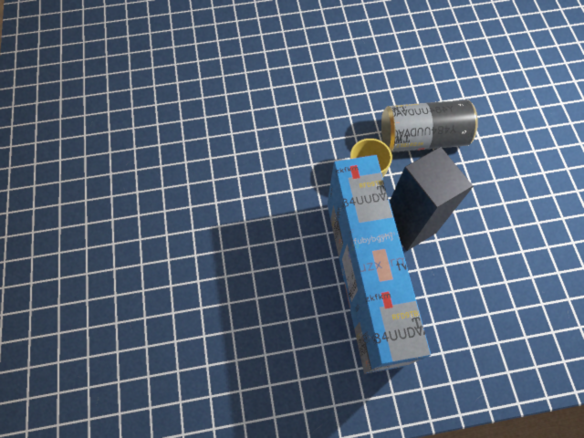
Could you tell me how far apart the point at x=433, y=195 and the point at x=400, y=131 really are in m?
0.17
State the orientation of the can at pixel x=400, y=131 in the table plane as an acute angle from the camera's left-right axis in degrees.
5
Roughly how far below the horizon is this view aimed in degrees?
68
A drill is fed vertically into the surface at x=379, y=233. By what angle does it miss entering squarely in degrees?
0
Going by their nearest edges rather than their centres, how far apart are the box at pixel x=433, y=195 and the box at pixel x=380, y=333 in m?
0.02
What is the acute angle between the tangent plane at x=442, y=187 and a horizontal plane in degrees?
0
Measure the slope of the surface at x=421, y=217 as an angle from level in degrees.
90
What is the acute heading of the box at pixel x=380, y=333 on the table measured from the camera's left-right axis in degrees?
80
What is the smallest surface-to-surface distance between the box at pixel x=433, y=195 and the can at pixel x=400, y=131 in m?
0.07
